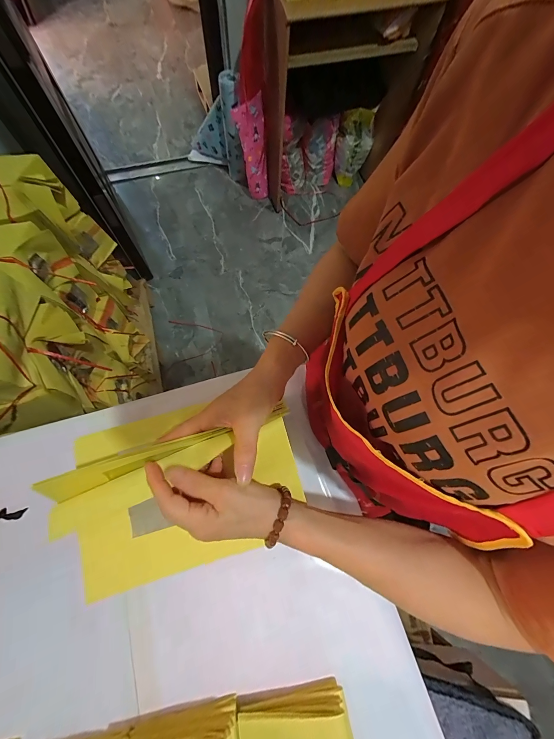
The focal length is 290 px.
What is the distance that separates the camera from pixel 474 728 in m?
0.491

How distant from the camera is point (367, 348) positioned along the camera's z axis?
0.211 m

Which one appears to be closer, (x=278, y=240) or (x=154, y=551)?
(x=154, y=551)

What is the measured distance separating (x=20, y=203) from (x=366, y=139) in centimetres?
171.1

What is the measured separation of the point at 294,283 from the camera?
1.590 m

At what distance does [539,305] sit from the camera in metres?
0.139

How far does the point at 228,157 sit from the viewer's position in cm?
181.5

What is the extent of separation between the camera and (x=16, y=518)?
0.389 m

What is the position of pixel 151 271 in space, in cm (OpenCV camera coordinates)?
(-65.1, -51.1, 148.9)

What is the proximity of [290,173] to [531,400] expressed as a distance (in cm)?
194.7

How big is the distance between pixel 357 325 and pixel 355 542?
0.187 m

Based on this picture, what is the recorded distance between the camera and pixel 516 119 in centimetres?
14.8

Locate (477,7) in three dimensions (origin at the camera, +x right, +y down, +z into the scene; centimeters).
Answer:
(10.9, -19.8, 15.8)

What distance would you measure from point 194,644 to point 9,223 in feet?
3.460

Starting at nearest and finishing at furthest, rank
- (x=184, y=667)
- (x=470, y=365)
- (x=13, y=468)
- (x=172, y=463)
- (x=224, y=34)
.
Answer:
(x=470, y=365)
(x=172, y=463)
(x=13, y=468)
(x=184, y=667)
(x=224, y=34)

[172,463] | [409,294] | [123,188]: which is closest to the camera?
[409,294]

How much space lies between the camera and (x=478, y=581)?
0.791 feet

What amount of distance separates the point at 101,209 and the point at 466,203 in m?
1.352

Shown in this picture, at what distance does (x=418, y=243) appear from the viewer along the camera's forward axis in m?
0.182

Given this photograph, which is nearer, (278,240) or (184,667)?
(184,667)

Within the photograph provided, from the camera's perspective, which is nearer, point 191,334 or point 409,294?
point 409,294

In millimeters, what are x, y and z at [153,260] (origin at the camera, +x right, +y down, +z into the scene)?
(-650, -581, 1515)

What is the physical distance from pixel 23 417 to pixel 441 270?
846 millimetres
